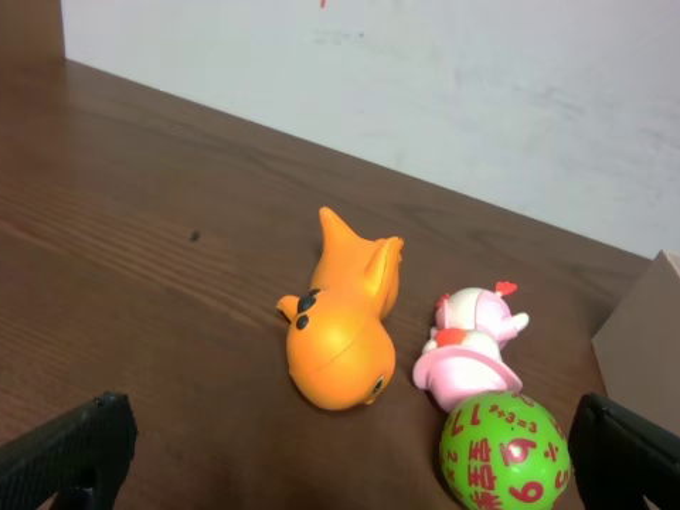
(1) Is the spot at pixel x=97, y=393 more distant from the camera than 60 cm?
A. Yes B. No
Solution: B.
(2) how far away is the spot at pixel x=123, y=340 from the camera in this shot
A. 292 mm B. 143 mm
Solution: A.
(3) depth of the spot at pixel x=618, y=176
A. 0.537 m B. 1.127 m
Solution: A.
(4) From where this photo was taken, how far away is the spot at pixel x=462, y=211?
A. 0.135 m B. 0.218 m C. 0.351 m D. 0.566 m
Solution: D.
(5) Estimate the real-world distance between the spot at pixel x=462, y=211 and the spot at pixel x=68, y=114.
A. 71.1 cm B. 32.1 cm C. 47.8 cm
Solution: C.
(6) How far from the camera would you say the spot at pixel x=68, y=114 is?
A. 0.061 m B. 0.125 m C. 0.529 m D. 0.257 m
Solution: C.
